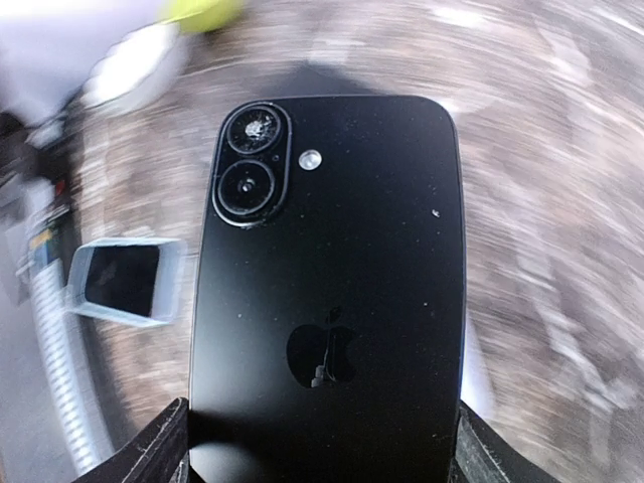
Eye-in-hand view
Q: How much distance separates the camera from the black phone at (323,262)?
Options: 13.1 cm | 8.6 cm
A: 8.6 cm
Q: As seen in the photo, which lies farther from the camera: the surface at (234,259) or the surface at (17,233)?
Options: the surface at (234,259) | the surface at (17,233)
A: the surface at (17,233)
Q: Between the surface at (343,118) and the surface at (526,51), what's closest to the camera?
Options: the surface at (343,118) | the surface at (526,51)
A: the surface at (343,118)
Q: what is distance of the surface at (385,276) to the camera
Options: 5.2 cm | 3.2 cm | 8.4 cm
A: 8.4 cm
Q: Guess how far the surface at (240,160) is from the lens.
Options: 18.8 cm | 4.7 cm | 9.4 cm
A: 9.4 cm
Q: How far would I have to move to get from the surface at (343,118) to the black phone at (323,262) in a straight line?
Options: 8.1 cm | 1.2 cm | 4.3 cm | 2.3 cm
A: 4.3 cm
